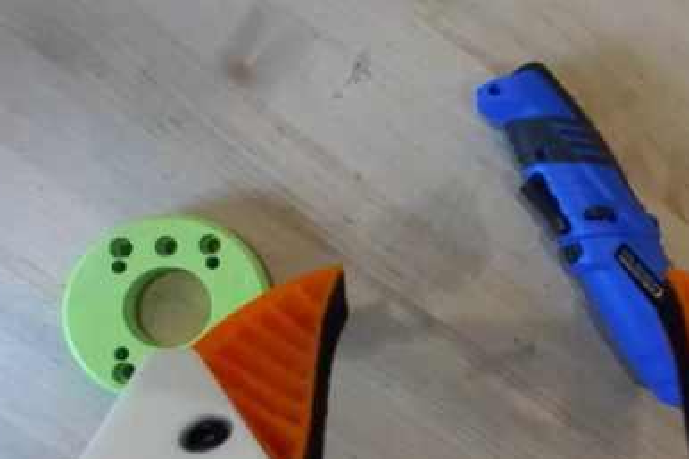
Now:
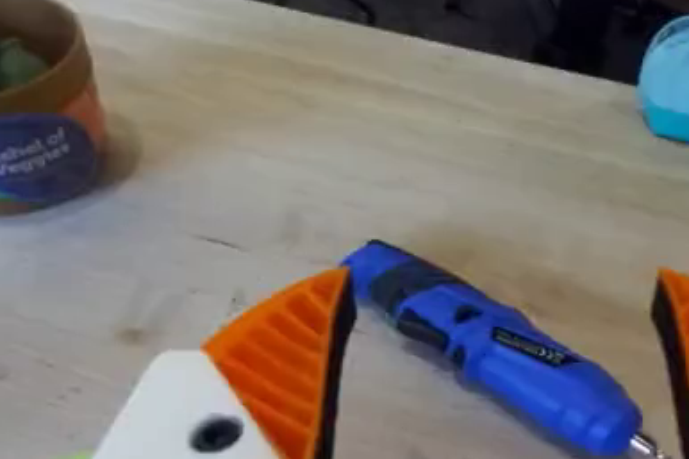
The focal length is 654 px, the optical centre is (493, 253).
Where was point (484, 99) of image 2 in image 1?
out of view
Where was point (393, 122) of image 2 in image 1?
out of view
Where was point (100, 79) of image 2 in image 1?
out of view
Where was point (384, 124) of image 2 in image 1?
out of view
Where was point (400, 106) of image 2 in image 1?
out of view
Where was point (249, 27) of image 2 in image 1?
out of view
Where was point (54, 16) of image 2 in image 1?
out of view
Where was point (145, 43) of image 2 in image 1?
out of view
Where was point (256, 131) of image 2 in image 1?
out of view
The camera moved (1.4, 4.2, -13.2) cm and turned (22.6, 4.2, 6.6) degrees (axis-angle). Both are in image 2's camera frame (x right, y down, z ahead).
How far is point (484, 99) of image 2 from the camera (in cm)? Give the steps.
Same point in image 1: out of view, so can't triangulate
Depth: about 59.4 cm
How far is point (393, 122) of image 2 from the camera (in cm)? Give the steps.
Same point in image 1: out of view, so can't triangulate
Depth: about 55.5 cm
